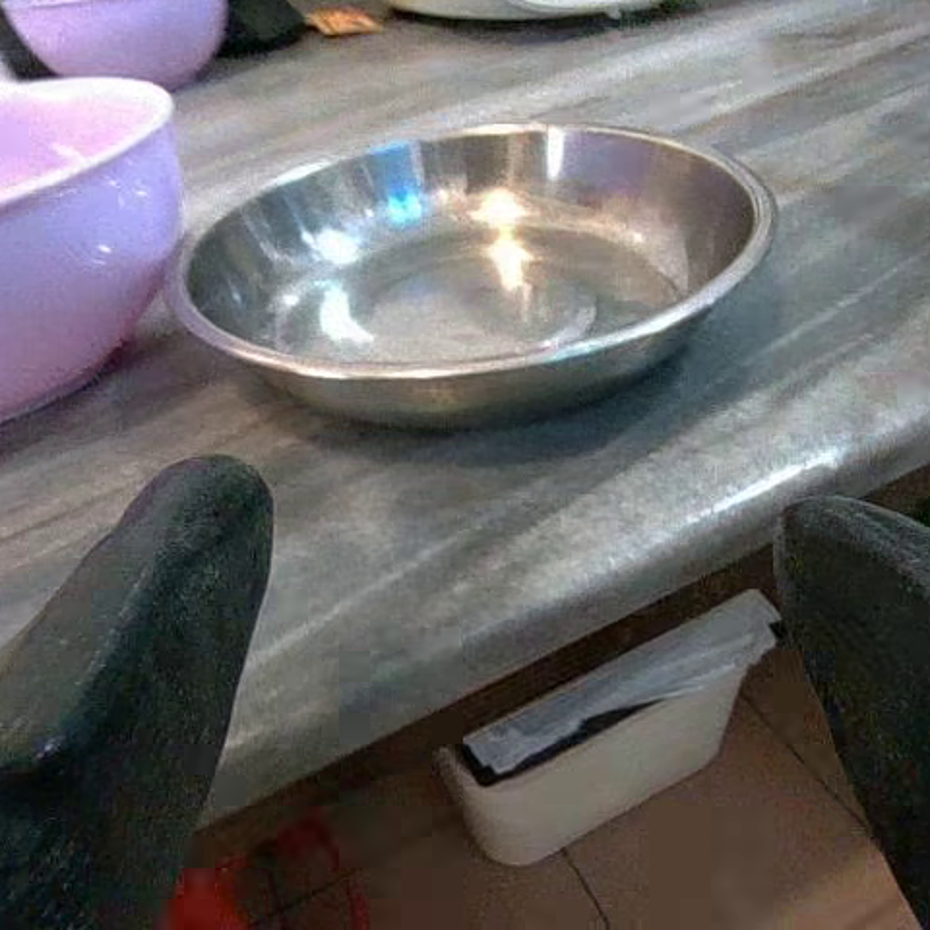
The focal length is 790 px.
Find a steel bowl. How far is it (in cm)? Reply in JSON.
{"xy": [473, 264], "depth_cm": 23.9}
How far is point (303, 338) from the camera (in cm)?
22.1
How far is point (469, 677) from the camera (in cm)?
14.4
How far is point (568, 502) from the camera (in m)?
0.161
